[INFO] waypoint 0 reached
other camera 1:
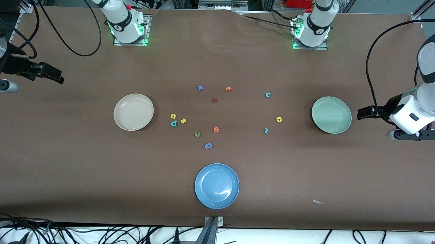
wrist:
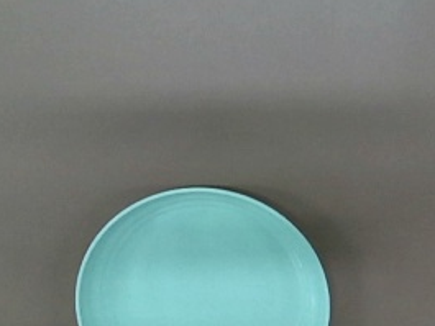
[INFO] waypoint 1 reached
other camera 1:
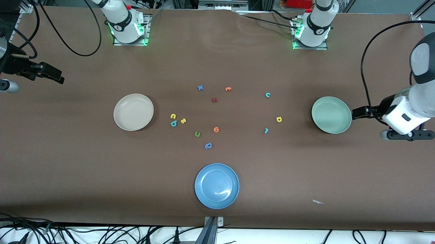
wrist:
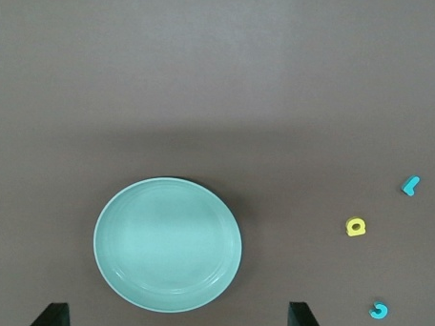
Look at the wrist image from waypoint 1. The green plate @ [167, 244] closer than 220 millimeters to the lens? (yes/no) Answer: No
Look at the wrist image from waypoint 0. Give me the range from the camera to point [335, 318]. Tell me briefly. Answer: Estimated at 514 millimeters.
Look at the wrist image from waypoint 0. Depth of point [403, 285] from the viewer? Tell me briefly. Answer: About 503 millimeters from the camera.
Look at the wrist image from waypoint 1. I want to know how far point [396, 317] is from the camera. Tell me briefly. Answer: Roughly 549 millimeters from the viewpoint.
